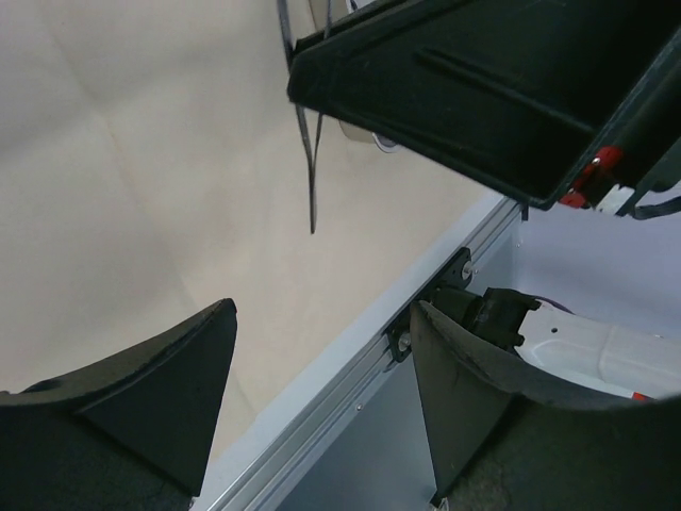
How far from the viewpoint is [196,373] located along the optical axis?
0.107m

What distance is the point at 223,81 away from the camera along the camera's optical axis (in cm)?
28.7

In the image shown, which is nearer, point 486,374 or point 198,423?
point 486,374

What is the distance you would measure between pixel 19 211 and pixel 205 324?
0.181m

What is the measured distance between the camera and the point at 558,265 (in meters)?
0.787

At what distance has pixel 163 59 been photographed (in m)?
0.256

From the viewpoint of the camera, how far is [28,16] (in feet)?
0.679

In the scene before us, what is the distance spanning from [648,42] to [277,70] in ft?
0.870

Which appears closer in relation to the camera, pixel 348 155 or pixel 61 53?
pixel 61 53

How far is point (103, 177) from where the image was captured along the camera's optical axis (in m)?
0.250

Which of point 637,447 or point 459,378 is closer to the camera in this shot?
point 637,447

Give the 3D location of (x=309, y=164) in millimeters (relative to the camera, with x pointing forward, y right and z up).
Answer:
(359, -25, 82)

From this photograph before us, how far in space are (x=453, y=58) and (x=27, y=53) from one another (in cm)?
21.9

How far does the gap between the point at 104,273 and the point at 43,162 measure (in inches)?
2.92

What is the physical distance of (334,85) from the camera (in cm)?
11.8

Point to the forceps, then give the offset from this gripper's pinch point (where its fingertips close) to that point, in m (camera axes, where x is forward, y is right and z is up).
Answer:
(312,160), offset (0.213, -0.017, 0.104)

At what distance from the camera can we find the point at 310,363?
1.444 ft

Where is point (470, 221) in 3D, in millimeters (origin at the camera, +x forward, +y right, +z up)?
(624, 198, 57)
